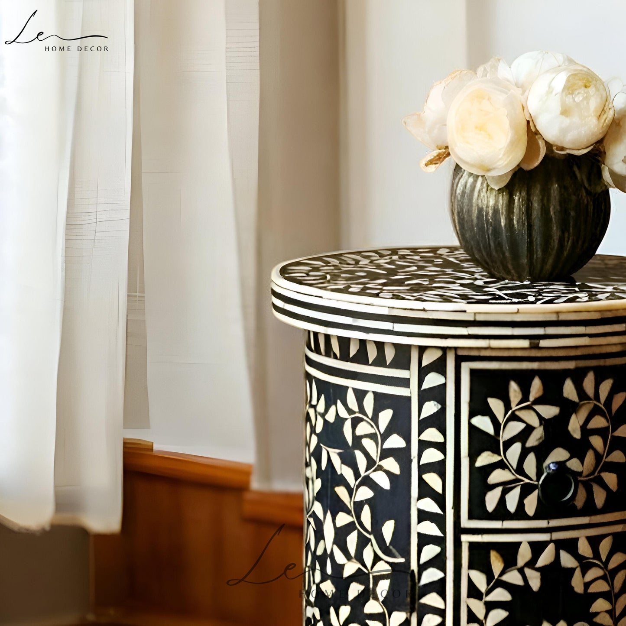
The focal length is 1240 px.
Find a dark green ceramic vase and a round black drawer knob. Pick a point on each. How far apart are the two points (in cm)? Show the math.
Dark green ceramic vase: pixel (533, 219), depth: about 111.9 cm
Round black drawer knob: pixel (556, 484), depth: about 106.3 cm
Offset in the image plane: about 23.2 cm
Depth offset = 111.9 - 106.3 = 5.6 cm
Distance = sqrt(offset in the image plane^2 + depth offset^2) = sqrt(23.2^2 + 5.6^2) = 23.9 cm
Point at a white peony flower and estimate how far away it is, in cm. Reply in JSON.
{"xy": [488, 127], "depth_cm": 107.4}
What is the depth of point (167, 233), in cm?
147.0
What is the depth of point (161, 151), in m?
1.453
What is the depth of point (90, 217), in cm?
140.5
